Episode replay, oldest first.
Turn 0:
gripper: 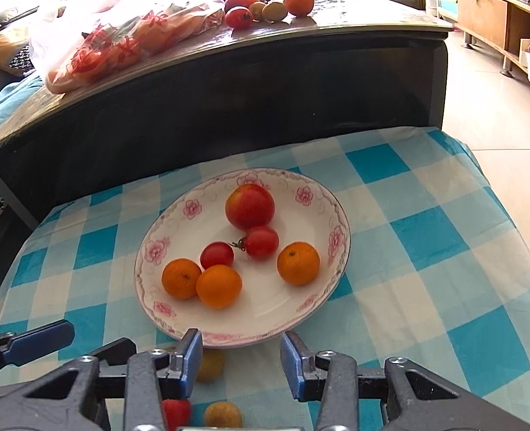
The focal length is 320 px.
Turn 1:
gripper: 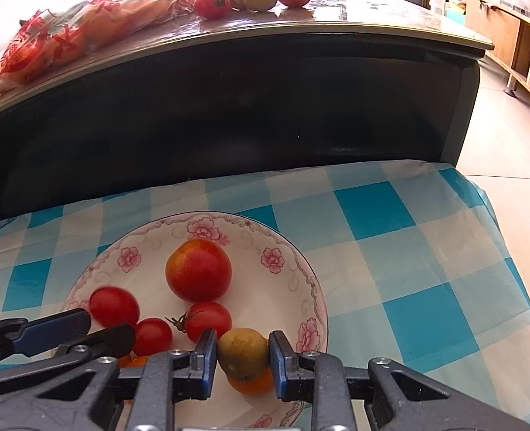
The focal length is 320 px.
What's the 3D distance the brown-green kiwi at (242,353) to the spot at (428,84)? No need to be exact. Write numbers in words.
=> Twenty-six centimetres.
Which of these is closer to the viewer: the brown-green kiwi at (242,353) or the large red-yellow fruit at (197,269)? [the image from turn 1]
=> The brown-green kiwi.
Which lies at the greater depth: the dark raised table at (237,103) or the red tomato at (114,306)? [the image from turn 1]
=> The dark raised table.
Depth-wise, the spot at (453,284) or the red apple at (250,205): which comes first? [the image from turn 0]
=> The spot at (453,284).
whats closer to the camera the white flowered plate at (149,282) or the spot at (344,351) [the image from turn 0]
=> The spot at (344,351).
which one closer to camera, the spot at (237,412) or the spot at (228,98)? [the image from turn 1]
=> The spot at (237,412).
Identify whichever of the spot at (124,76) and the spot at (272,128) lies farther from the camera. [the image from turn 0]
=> The spot at (272,128).
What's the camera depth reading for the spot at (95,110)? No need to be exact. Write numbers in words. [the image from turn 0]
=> Thirty-three centimetres.
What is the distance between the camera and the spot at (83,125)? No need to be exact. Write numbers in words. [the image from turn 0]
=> Thirty-four centimetres.
